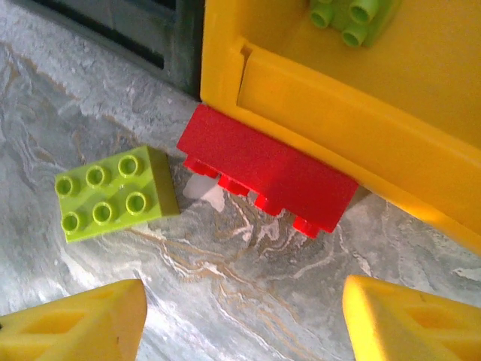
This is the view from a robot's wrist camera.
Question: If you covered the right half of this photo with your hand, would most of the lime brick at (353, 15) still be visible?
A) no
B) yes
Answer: A) no

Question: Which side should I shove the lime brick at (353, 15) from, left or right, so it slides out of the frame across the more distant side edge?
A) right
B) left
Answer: A) right

